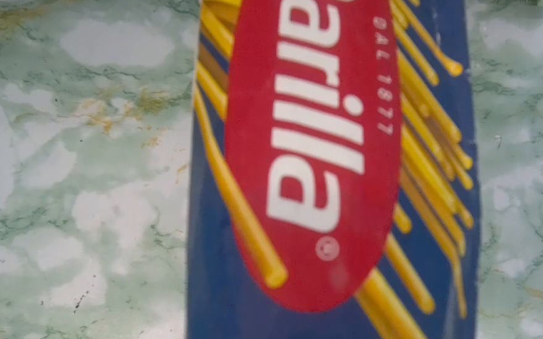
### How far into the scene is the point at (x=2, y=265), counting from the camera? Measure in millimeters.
It's about 294 millimeters away.

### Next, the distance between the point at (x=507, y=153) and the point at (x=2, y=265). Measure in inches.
It's about 13.6 inches.

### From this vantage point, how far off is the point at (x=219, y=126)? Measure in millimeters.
That's 79 millimeters.

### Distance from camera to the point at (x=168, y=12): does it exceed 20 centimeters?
Yes

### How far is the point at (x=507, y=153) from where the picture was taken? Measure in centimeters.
About 26.8 centimeters.

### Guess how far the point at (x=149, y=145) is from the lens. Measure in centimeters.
Roughly 30.7 centimeters from the viewpoint.

